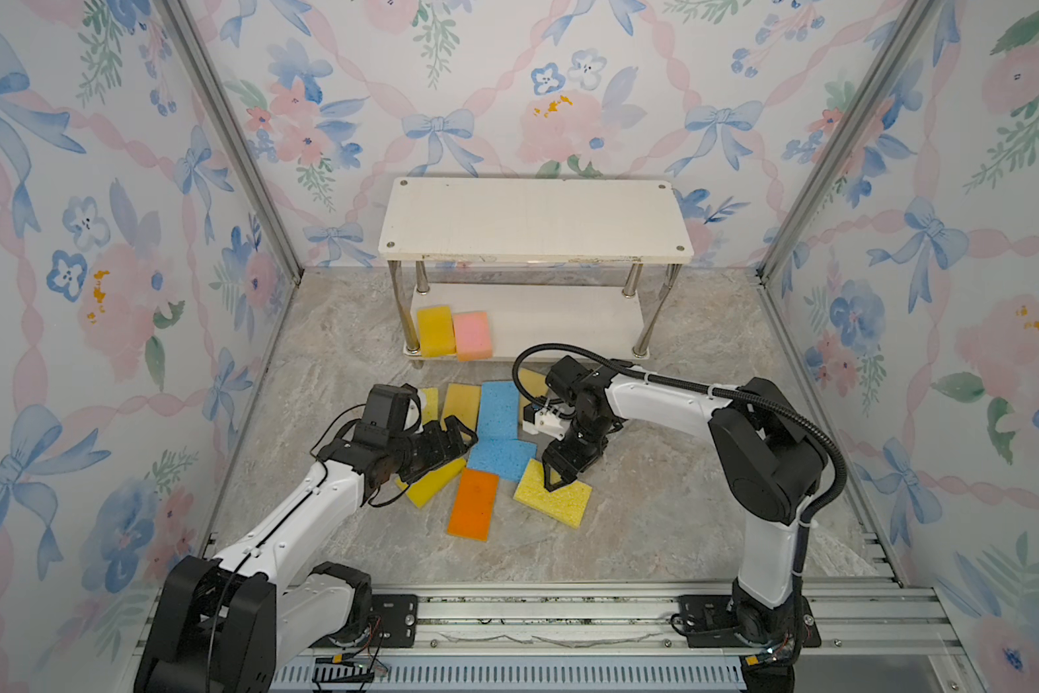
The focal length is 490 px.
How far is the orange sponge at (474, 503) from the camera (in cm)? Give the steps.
True size: about 11.4 cm
Opposite edges: (467, 536), (480, 470)
Size in pixels = sqrt((480 - 467)^2 + (536 - 470)^2) = 67 px
Depth = focal length * true size / size in pixels = 490 * 11.4 / 67 = 83.4 cm
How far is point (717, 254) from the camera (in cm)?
123.6
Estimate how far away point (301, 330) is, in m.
1.11
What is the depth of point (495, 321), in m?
1.05
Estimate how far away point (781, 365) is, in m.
1.06
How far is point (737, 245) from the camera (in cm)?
121.5
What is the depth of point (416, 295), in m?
1.10
